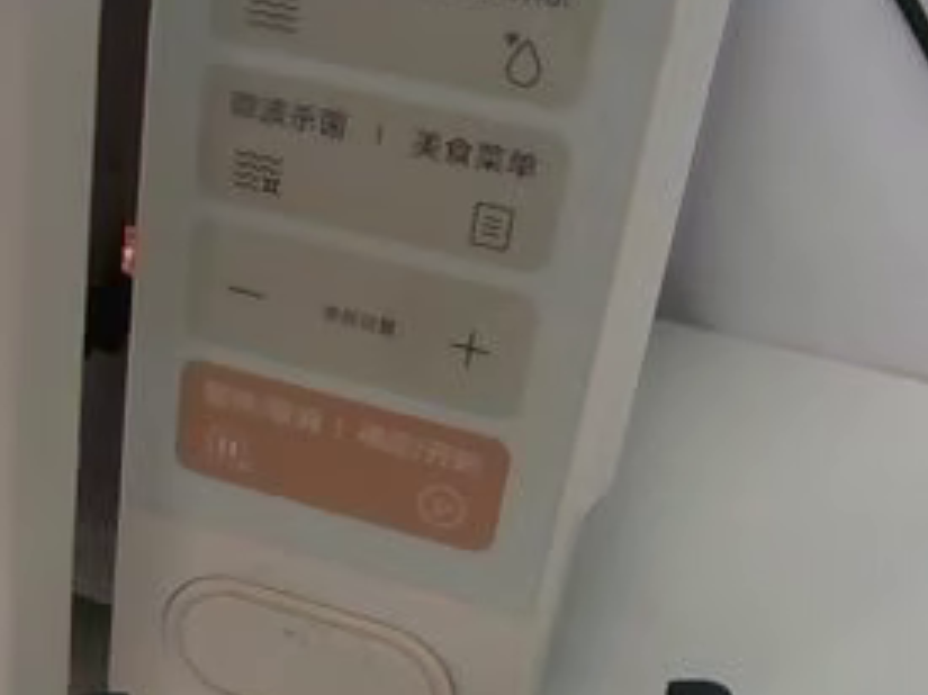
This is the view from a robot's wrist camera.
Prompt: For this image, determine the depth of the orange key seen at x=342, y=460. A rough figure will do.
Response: ~23 cm

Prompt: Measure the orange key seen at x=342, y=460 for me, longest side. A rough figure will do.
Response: ~6 cm

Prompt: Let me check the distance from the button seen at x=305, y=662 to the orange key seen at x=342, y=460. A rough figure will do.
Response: ~5 cm

